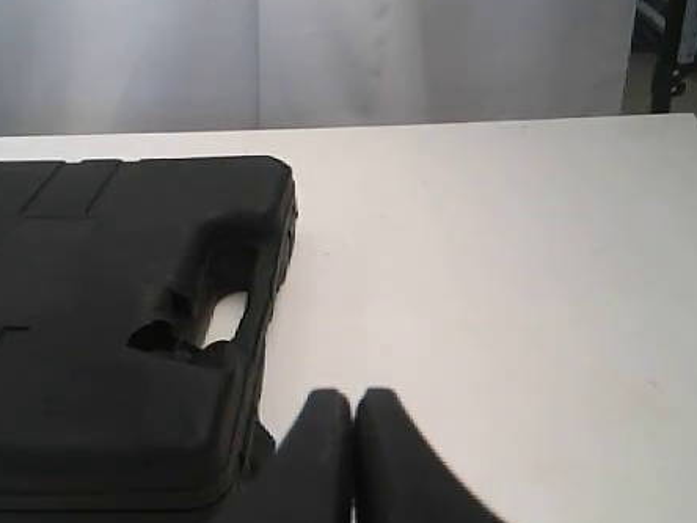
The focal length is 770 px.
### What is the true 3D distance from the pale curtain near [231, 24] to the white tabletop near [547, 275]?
46.0 centimeters

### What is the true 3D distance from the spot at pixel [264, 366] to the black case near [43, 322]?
11.0 centimeters

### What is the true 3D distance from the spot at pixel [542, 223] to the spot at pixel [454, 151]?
13.7 centimeters

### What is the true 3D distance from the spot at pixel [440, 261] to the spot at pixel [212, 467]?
25.0 centimeters

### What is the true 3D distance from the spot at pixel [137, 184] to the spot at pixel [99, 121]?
38.7 centimeters

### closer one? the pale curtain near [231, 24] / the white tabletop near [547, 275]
The white tabletop

